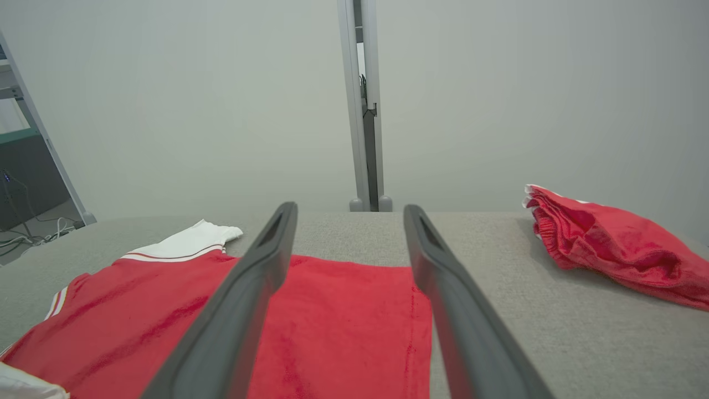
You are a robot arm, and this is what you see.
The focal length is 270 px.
(1) Please tell me the depth of the spot at x=79, y=37 as seen from the camera.
Solution: 70.4 centimeters
(2) Estimate how far from the lens the spot at x=362, y=353 is.
Solution: 21.0 centimeters
(3) Determine whether the spot at x=557, y=226 is positioned farther from the camera than the spot at x=600, y=65. Answer yes or no.
Solution: no
(4) in the picture how much farther away the spot at x=559, y=47 is than the spot at x=209, y=264
Solution: 24.4 centimeters
